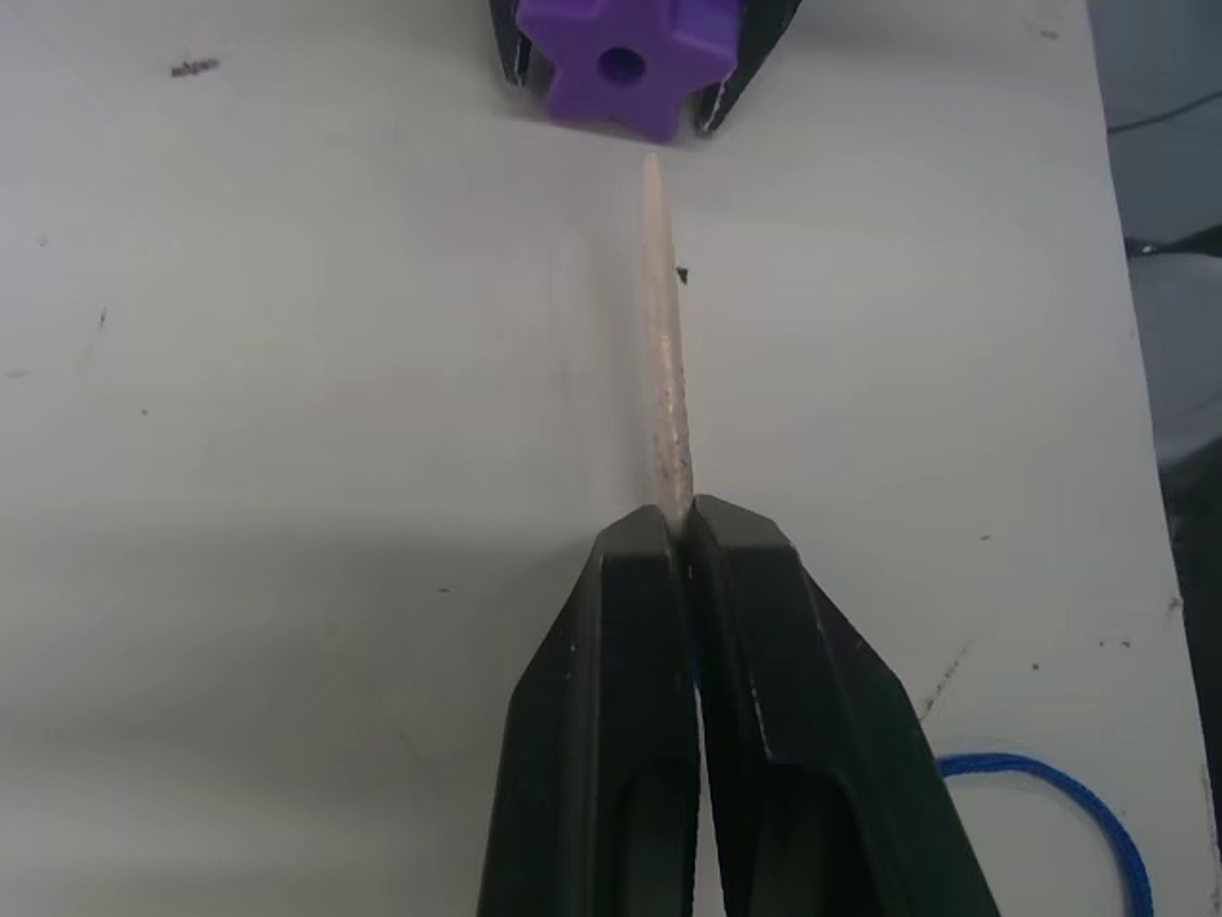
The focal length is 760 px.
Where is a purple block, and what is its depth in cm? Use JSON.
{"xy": [631, 58], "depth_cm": 12.4}
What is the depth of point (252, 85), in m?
0.13
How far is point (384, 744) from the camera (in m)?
0.10
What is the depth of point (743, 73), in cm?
12.5
